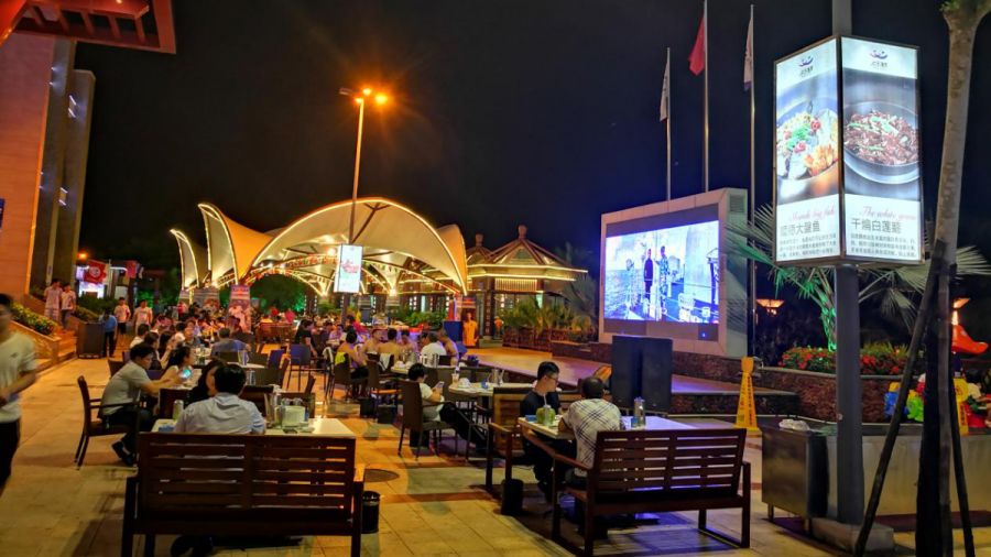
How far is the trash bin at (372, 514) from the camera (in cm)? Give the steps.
Endpoints: (371, 490), (371, 533)
Real span ≈ 29.7 cm
Span in pixels = 533 − 490 = 43 px
Focal length ≈ 680 px
Depth = focal length × real span ÷ span in pixels = 680 × 29.7 ÷ 43 = 469.7 cm
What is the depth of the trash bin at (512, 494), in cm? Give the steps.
Endpoints: (513, 478), (511, 515)
Real span ≈ 29.2 cm
Span in pixels = √((513 − 511)² + (515 − 478)²) = 37 px
Depth = focal length × real span ÷ span in pixels = 680 × 29.2 ÷ 37 = 536.6 cm
